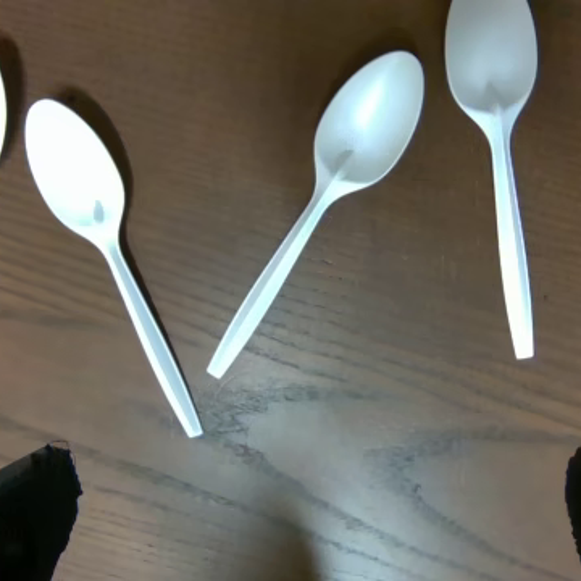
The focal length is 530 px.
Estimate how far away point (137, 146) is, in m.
0.239
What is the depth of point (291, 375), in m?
0.252
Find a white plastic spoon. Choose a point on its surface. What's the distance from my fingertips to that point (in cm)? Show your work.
Where the fingertips would meet: pixel (309, 477), depth: about 9.5 cm
White plastic spoon: pixel (370, 118), depth: about 22.0 cm
Forward = object depth - fingertip depth = 22.0 - 9.5 = 12.5 cm
Right of the fingertips: about 2.4 cm
Down from the fingertips: about -10.6 cm
Straight-line distance = sqrt(forward^2 + right^2 + down^2) = sqrt(12.5^2 + 2.4^2 + (-10.6)^2) = 16.6 cm
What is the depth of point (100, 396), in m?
0.260
